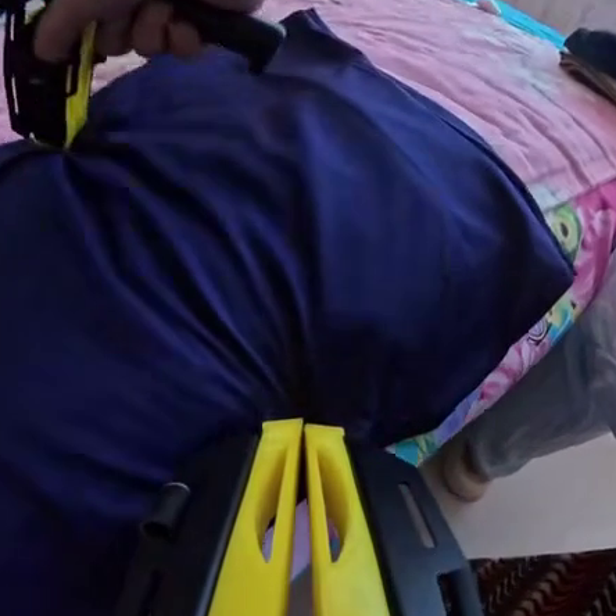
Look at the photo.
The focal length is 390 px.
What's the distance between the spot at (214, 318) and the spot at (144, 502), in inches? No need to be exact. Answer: 3 in.
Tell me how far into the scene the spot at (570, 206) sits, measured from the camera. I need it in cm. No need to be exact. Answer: 29 cm.
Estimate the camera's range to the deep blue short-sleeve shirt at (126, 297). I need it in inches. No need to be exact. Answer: 6 in.
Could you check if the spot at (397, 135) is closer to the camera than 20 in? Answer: Yes.
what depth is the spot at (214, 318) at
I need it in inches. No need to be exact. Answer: 6 in.
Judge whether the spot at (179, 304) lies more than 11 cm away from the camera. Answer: Yes.
